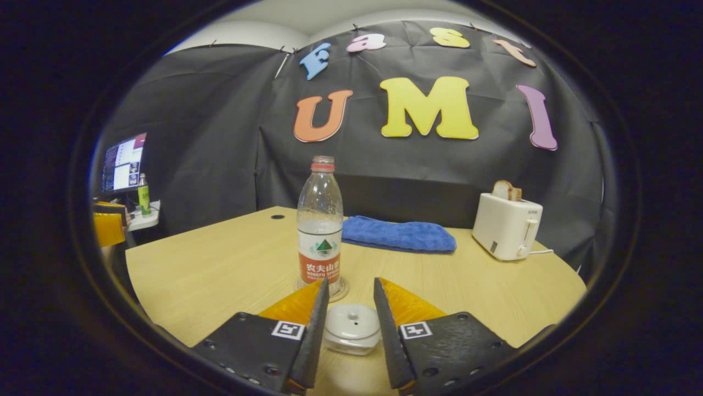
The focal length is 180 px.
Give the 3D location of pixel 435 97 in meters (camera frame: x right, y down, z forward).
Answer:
(0.306, -0.448, 0.501)

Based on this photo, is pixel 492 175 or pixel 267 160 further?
pixel 267 160

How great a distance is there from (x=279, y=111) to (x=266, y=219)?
28.09 inches

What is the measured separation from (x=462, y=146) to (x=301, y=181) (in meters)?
0.694

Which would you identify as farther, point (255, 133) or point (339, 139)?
point (255, 133)

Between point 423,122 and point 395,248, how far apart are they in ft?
1.652

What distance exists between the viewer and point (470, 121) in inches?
17.95

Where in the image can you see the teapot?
(352,329)

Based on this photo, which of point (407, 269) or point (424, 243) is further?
point (424, 243)

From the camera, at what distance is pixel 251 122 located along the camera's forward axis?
0.809 m

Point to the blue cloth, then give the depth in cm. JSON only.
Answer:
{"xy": [398, 235], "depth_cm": 46.9}

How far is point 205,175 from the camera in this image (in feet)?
2.086

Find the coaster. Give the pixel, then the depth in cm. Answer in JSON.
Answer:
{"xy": [339, 290], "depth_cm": 25.5}

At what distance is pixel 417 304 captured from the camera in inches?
3.36

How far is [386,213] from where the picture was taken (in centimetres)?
65.4

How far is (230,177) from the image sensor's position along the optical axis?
0.760m

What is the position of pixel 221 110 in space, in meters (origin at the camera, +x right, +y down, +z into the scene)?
(-0.740, -0.574, 0.628)

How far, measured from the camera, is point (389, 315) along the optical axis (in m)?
0.078

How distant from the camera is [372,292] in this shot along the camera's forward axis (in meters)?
0.258

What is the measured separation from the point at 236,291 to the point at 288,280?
0.333ft

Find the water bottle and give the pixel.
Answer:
[319,225]
